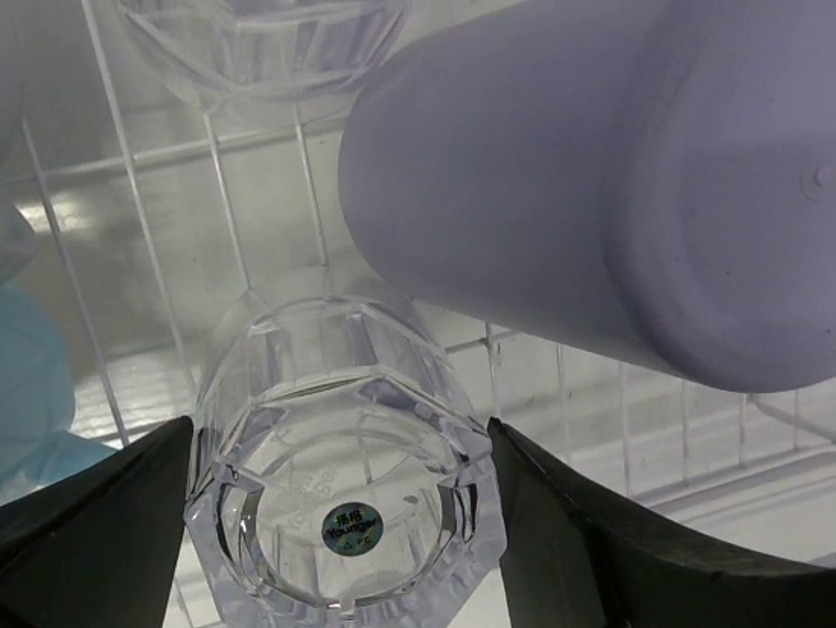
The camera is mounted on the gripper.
(1) Is the dish rack @ (160, 206) less than 300mm from where the fingers end? Return a boolean.
Solution: true
